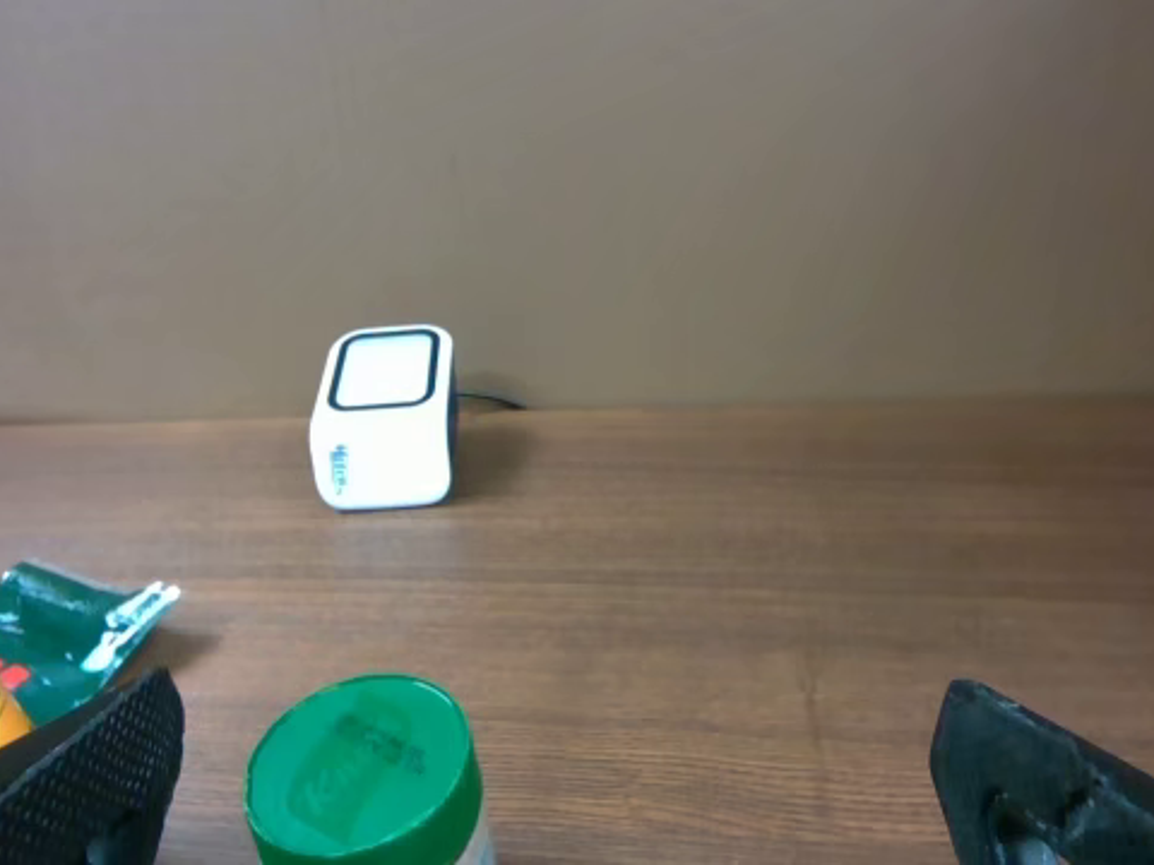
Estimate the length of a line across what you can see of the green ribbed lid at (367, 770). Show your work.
Actual size: about 6.5 cm
Edges: (248, 770), (477, 770)
Size in pixels = 477 - 248 = 229 px
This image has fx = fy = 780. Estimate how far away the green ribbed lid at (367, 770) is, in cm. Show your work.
Distance = focal length * actual size / size in pixels = 780 * 6.5 / 229 = 22.1 cm
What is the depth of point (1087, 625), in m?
0.37
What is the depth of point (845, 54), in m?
0.51
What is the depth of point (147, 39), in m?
0.55
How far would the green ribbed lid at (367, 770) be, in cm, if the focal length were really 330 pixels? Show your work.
Distance = focal length * actual size / size in pixels = 330 * 6.5 / 229 = 9.4 cm
